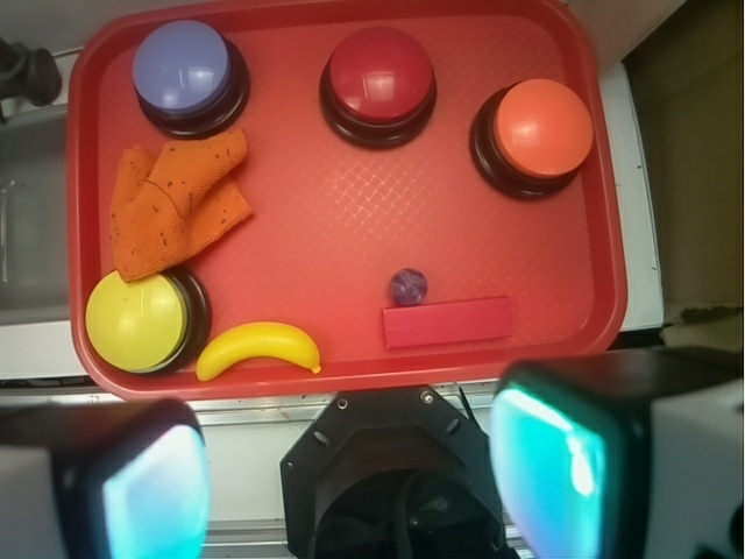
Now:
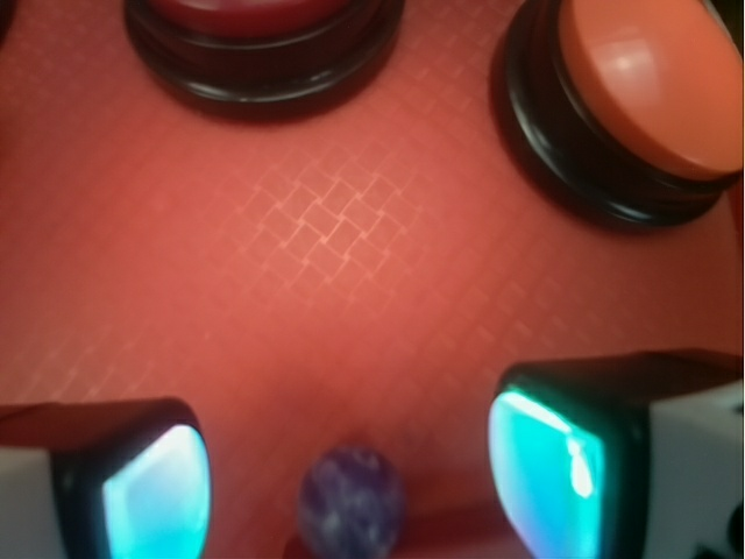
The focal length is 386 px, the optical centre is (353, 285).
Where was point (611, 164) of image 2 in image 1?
[508, 172]
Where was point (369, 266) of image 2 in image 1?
[416, 208]
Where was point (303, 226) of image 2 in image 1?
[391, 191]
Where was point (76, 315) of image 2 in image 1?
[305, 220]
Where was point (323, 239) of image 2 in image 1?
[399, 196]
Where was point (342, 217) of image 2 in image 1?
[407, 188]
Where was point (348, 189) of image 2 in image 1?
[409, 177]
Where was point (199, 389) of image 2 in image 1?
[352, 250]
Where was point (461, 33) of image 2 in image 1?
[459, 111]
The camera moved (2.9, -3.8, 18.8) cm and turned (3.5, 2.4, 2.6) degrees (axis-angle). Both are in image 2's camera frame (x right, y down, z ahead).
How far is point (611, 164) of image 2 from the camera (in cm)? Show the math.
Match in image 1: (508, 172)
Lens distortion: too large to triangulate
Depth ≈ 9.8 cm
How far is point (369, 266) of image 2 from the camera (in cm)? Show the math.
Match in image 1: (416, 208)
Lens distortion: small
With the camera's turn undone = (416, 208) rotated by (-3.5, -2.4, -2.6) degrees = (396, 230)
Parallax in y = 230 - 266 = -36 px
Pixels from centre = 230 - 285 = -55 px
Depth = (focal length * move down - pixels from centre * move ahead) / parallax = (386 * (-3.8) - (-55) * 18.8) / (-36) = (-1466.8 - (-1034)) / (-36) = -432.8 / (-36) = 12.0 cm
